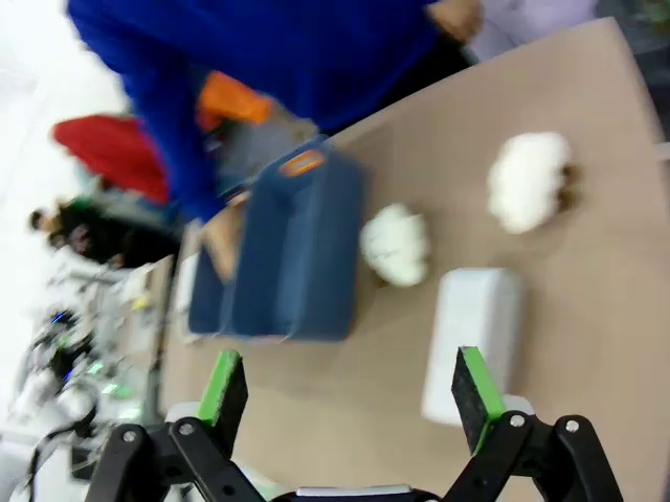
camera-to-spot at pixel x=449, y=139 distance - 44.7 cm.
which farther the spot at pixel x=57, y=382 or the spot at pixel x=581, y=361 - The spot at pixel x=57, y=382.
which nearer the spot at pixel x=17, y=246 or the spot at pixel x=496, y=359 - The spot at pixel x=496, y=359.
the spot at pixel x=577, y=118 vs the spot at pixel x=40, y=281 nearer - The spot at pixel x=577, y=118.
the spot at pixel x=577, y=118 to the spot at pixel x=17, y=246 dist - 429.7 cm.
